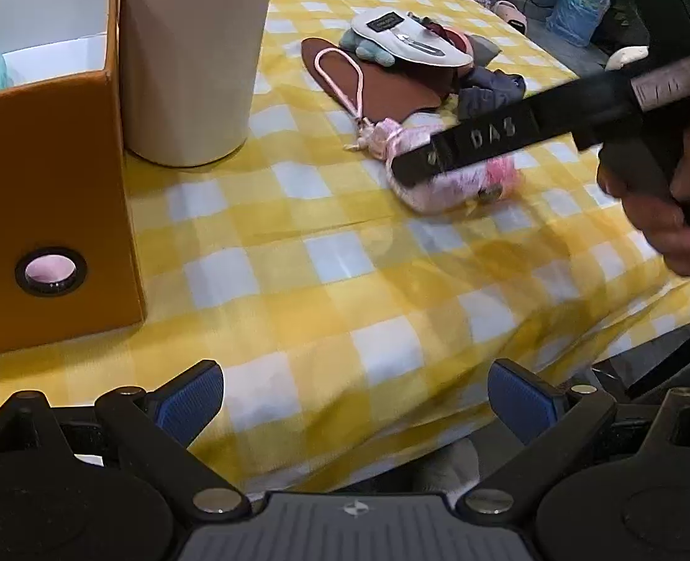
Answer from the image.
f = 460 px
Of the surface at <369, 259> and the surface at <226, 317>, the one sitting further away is the surface at <369, 259>.
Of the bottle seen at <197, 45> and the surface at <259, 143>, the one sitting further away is the surface at <259, 143>.
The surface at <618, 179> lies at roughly 7.7 in from the camera.
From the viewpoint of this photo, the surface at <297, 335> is 8.1 in away.
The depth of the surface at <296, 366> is 7.8 in.
